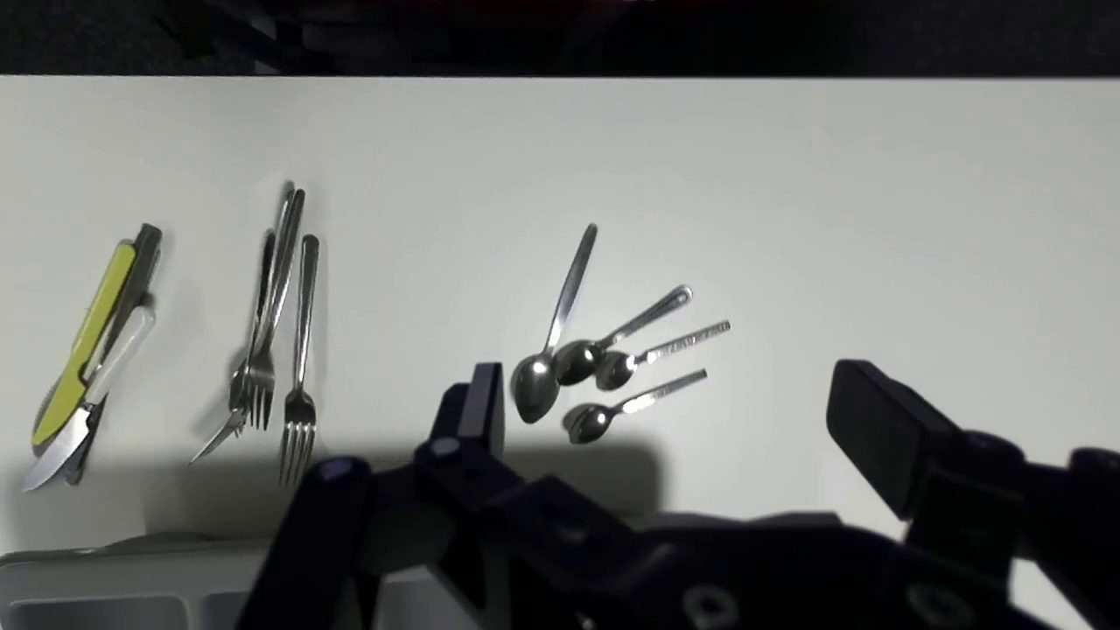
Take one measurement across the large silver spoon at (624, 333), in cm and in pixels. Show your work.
True size ≈ 12.5 cm
Edges: (557, 372), (691, 295)
Apparent size = √((691 - 557)² + (372 - 295)²) = 155 px
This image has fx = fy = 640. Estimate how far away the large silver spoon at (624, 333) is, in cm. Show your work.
Depth = focal length · true size / apparent size = 640 · 12.5 / 155 = 51.6 cm
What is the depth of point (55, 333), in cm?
47.7
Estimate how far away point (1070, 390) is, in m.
0.58
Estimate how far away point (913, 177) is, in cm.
51.9
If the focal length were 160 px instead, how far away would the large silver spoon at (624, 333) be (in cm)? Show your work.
Depth = focal length · true size / apparent size = 160 · 12.5 / 155 = 12.9 cm
